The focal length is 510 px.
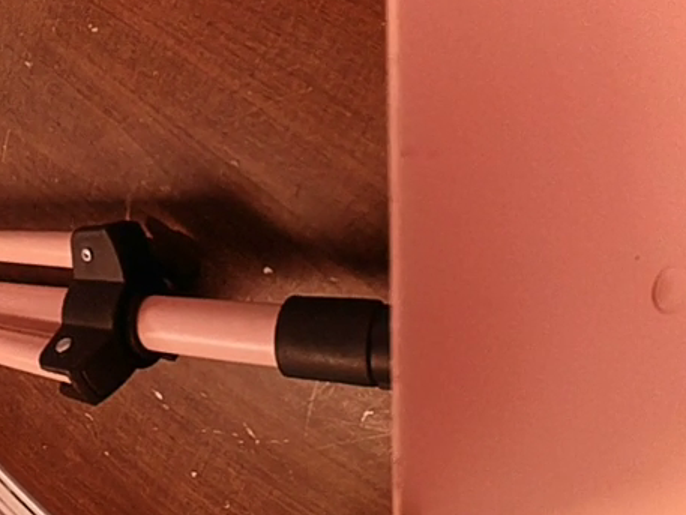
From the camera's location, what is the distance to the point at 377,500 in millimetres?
201

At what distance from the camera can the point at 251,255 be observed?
18.9 cm

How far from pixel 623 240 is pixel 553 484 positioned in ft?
0.181

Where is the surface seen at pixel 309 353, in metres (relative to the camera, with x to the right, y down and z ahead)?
(-0.009, 0.025, 0.134)

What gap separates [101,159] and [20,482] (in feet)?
0.867

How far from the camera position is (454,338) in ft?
0.323

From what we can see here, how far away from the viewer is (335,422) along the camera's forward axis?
19.7cm

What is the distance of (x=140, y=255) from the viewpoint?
161mm

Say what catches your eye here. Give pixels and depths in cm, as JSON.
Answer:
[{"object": "perforated plate", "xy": [577, 298], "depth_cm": 9.7}, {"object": "pink tube", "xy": [210, 326], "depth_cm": 14.6}, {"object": "matt black plastic collar", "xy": [104, 305], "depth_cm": 15.1}]

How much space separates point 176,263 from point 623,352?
6.55 inches

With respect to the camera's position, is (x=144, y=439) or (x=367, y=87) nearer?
(x=367, y=87)

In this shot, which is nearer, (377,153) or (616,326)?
(616,326)

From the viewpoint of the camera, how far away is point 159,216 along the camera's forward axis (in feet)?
0.651

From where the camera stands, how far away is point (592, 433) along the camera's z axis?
9.6cm

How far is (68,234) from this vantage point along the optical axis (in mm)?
171

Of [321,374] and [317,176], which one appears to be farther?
[317,176]

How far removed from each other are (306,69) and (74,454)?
0.829ft

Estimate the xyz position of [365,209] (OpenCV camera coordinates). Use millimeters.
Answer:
(8, -16, 171)
